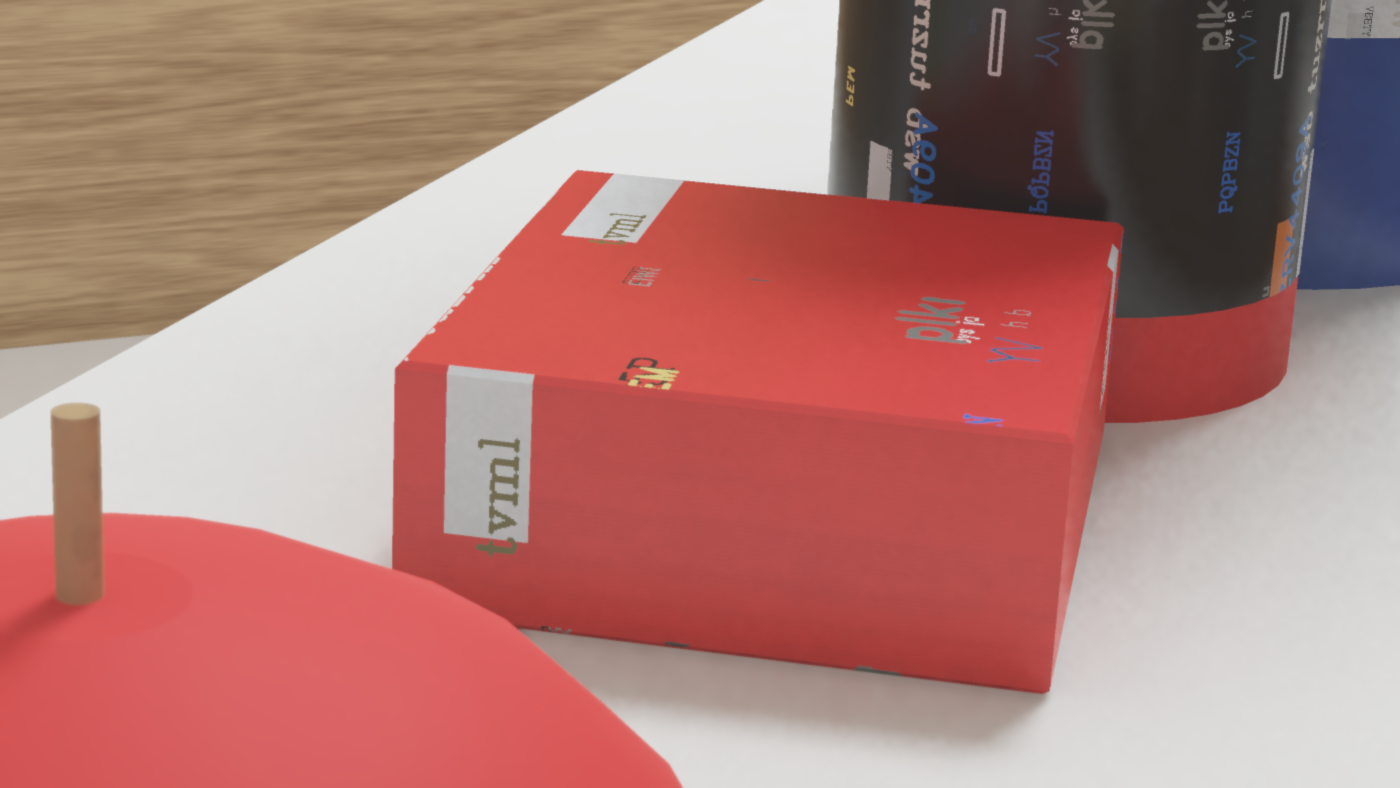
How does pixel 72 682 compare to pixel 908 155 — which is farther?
pixel 908 155

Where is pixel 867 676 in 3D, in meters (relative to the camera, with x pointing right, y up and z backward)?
(0.018, -0.031, -0.328)

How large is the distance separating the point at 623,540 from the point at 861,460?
0.093 ft

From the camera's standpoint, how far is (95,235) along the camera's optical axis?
8.653 feet

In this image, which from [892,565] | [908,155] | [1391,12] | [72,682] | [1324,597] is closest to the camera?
[72,682]

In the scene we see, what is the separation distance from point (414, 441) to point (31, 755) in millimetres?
187

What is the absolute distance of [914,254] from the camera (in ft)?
1.227

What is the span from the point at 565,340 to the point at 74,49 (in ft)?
7.598

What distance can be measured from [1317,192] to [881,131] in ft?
0.294

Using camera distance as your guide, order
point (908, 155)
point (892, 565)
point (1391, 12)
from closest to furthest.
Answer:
point (892, 565) < point (908, 155) < point (1391, 12)

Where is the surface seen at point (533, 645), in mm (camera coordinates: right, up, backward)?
(-9, -14, -170)

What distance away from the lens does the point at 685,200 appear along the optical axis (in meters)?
0.392

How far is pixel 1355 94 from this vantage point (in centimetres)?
46.0

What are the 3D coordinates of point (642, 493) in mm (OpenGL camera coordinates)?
(-6, -11, -327)

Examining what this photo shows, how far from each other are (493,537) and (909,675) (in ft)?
0.157

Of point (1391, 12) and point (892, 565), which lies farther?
point (1391, 12)

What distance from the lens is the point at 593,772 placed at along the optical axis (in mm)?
158

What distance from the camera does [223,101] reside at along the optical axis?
2648 mm

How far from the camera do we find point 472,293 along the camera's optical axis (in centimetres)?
35.1

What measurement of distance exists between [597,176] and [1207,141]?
81mm

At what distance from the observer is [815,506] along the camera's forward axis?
323 mm

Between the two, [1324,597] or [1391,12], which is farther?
[1391,12]

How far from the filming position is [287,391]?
1.328 ft
